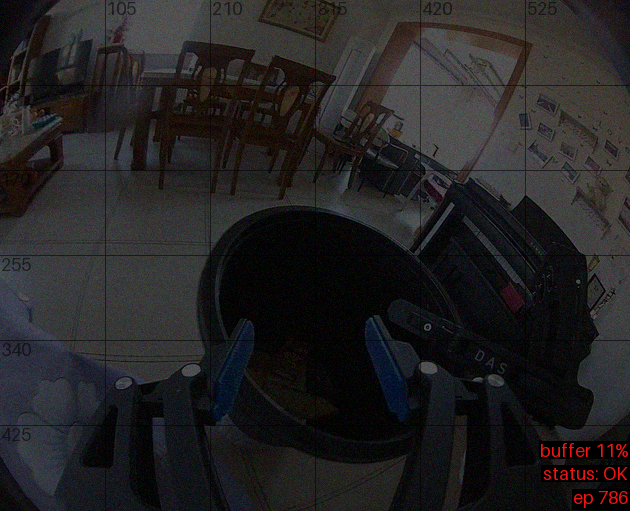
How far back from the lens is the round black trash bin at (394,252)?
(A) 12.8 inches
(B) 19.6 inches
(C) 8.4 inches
A
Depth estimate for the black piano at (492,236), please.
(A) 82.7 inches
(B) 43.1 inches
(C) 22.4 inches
B
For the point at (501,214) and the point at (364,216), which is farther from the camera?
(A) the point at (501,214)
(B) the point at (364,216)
B
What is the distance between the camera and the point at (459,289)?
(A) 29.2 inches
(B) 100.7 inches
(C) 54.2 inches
C
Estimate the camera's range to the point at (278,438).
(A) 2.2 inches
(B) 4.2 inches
B
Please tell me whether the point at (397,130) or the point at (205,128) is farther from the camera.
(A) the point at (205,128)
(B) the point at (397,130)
B
